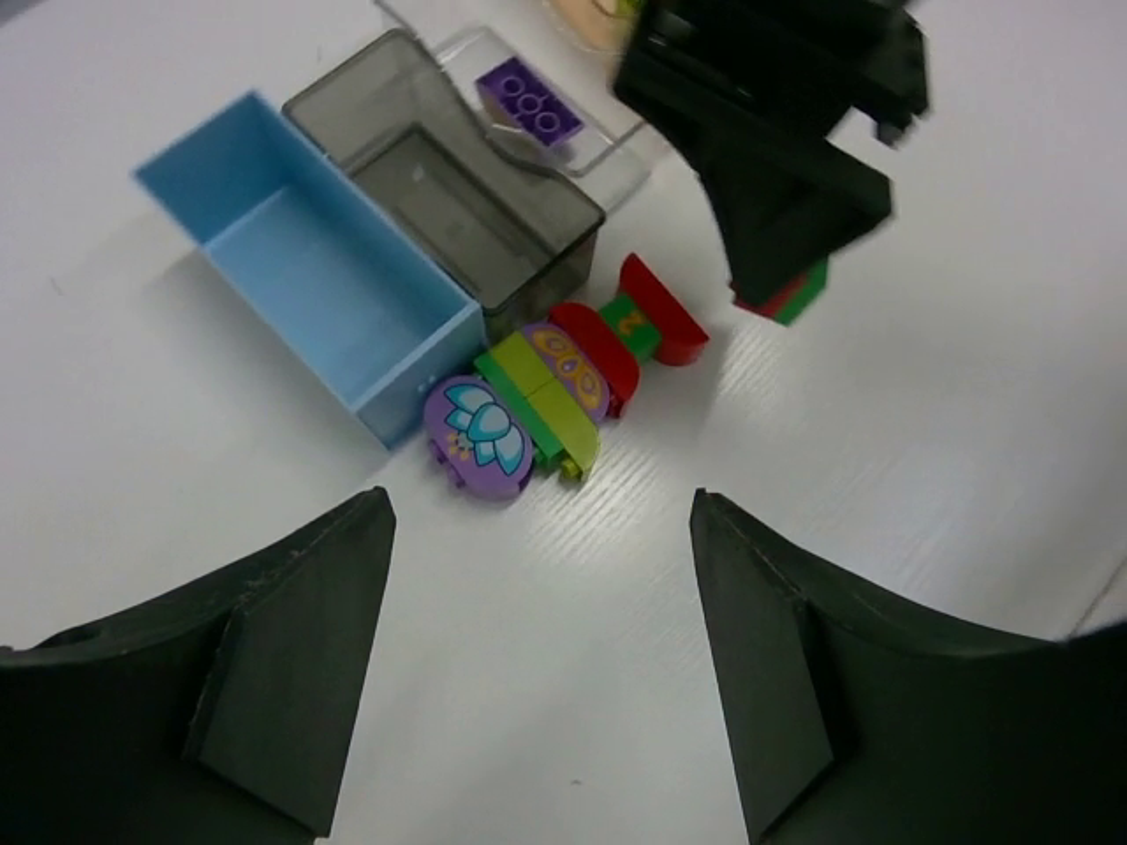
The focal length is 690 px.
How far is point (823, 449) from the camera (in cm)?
37.2
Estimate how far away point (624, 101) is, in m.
0.214
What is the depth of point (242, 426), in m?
0.363
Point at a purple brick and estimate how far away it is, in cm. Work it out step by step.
Location: (518, 97)
Opposite edges: (491, 71), (562, 142)
Apparent span = sqrt((562 - 491)**2 + (142 - 71)**2) = 100 px
True span ~ 6.2 cm
Depth = focal length * true span / apparent span = 690 * 6.2 / 100 = 42.8 cm
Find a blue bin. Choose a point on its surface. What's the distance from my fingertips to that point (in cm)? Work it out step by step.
Where the fingertips would meet: pixel (538, 509), depth ~ 14.9 cm
Blue bin: pixel (323, 264), depth ~ 38.8 cm
Forward = object depth - fingertip depth = 38.8 - 14.9 = 23.9 cm
Right of the fingertips ~ -13.3 cm
Down from the fingertips ~ -10.8 cm
Total distance = sqrt(forward**2 + right**2 + down**2) = sqrt(23.9**2 + (-13.3)**2 + (-10.8)**2) = 29.4 cm
